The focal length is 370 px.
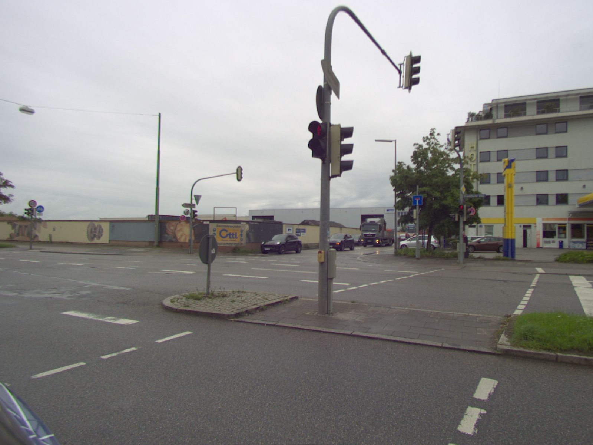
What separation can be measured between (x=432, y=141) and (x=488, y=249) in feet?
43.1

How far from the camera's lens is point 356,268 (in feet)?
58.6

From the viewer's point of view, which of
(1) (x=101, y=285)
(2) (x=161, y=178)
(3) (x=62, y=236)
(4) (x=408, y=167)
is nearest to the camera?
(1) (x=101, y=285)

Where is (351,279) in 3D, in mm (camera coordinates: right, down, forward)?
(1782, 1777, 11870)

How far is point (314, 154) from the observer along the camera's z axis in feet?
20.5

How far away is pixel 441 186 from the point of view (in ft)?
75.6

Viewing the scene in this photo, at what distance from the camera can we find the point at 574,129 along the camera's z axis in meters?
41.4

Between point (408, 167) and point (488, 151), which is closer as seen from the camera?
point (408, 167)

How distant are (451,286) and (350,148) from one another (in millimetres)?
6433

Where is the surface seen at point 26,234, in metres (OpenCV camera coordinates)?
(-28.99, 1.29, 40.77)

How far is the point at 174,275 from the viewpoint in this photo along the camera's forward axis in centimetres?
1228

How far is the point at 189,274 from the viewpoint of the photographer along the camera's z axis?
12511mm

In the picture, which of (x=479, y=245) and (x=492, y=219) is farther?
(x=492, y=219)

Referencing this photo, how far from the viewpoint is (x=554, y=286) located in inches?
436

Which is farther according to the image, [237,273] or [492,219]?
[492,219]

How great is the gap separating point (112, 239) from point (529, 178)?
46103 mm

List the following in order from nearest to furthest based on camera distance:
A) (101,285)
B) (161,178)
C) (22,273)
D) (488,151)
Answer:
(101,285), (22,273), (161,178), (488,151)

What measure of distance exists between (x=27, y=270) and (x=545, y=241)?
48.3 metres

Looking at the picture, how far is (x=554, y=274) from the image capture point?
15.4 metres

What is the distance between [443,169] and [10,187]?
117 feet

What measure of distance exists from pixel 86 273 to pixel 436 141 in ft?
71.4

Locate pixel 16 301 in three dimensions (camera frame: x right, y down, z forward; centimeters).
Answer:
(-548, 150, 745)

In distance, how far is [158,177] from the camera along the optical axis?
3226 centimetres
